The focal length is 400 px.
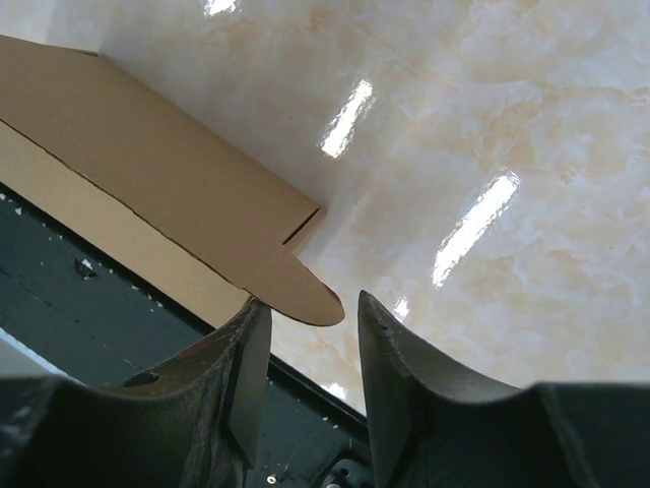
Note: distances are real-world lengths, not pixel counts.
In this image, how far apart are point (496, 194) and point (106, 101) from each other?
21.5 cm

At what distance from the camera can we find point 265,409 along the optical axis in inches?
12.31

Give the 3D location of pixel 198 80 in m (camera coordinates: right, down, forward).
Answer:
(-0.080, -0.105, 0.250)

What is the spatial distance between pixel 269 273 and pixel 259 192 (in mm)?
78

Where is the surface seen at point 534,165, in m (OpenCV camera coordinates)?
(0.120, -0.047, 0.225)

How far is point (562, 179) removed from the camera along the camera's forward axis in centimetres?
22.5

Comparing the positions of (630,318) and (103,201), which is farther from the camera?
(630,318)

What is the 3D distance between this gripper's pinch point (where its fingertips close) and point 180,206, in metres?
0.061

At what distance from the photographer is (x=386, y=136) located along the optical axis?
0.778ft

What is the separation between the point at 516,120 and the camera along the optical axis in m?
0.221

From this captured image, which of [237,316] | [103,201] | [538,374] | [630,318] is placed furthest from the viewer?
[538,374]

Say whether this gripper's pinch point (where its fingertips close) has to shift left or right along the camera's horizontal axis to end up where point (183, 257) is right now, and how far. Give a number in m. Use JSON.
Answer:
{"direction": "left", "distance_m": 0.059}

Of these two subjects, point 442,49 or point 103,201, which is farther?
point 442,49

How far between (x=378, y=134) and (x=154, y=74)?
0.149 m

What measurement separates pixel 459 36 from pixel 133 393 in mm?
230

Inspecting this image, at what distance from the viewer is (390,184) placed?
24.5cm

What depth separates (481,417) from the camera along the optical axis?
43 millimetres

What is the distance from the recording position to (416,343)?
3.86 inches

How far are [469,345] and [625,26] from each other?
196 mm

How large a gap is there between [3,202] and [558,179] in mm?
393

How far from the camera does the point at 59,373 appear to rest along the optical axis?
34.2cm

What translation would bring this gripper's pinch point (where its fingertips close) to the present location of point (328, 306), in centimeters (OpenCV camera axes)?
(0.5, 0.4, 1.2)

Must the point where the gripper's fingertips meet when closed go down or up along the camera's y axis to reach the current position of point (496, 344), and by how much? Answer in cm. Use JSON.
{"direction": "down", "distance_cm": 4.4}

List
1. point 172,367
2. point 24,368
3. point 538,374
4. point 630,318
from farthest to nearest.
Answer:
point 24,368 → point 538,374 → point 630,318 → point 172,367

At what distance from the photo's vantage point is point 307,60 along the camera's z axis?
9.20 inches

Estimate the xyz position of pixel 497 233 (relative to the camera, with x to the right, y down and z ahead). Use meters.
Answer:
(0.105, -0.009, 0.241)

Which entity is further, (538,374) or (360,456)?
(360,456)
